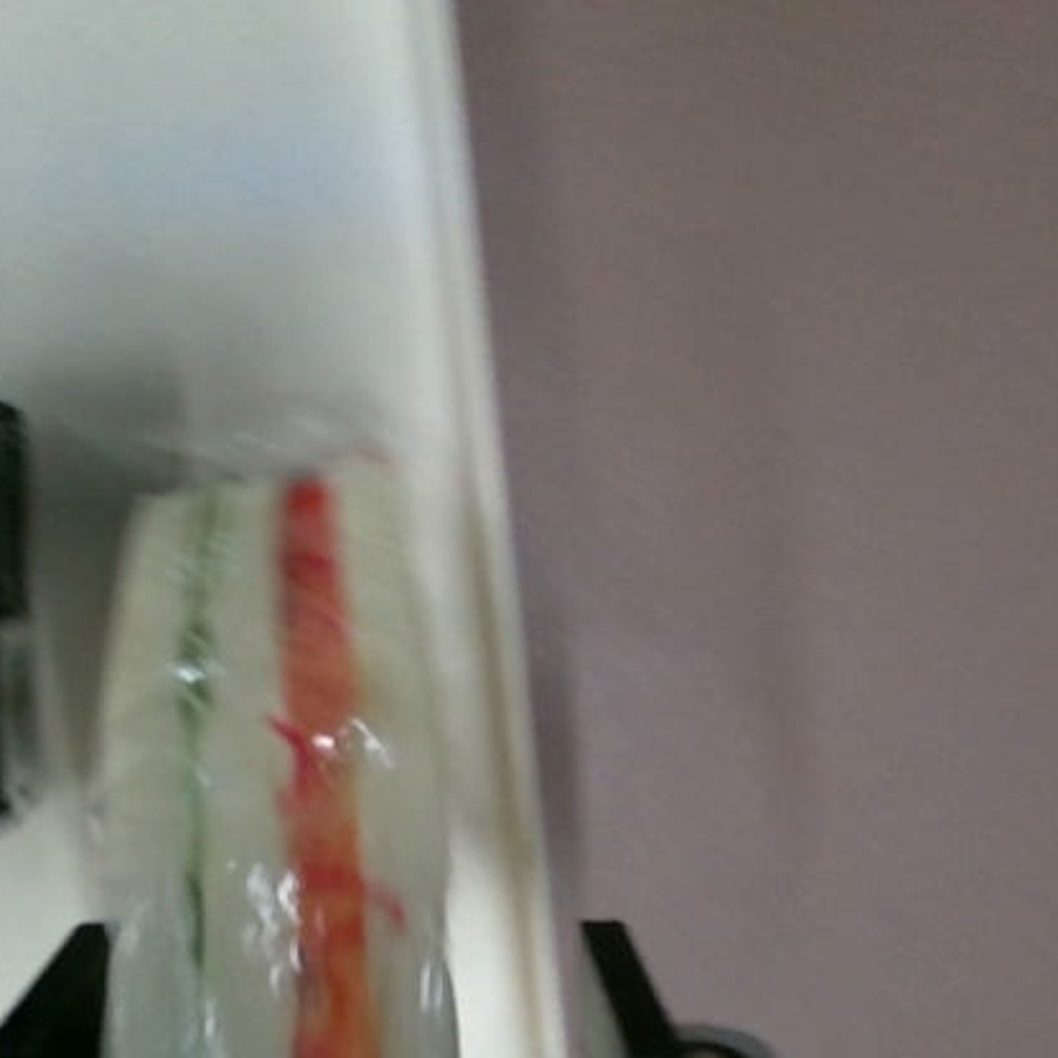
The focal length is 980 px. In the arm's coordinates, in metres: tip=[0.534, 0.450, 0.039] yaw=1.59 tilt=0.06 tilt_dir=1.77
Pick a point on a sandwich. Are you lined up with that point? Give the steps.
Sandwich: at (278, 840)
Going straight down, the gripper lands at: (359, 948)
Gap right in the image: about -0.009 m
Gap up in the image: about 0.027 m
Image right, in the arm's axes = (cos(yaw), sin(yaw)) = (cos(1.59), sin(1.59)) = (-0.019, 1.000)
Image up, in the arm's axes = (-sin(yaw), cos(yaw)) = (-1.000, -0.019)
Move = gap right * image right + gap up * image up = -0.009 * (-0.019, 1.000) + 0.027 * (-1.000, -0.019) = (-0.027, -0.010) m
New position = tip + move = (0.534, 0.450) + (-0.027, -0.010) = (0.507, 0.440) m
Distance to move = sqrt((-0.027)^2 + (-0.010)^2) = 0.029 m
Lined up (within 0.02 m)? 0.029 >= 0.02, so no
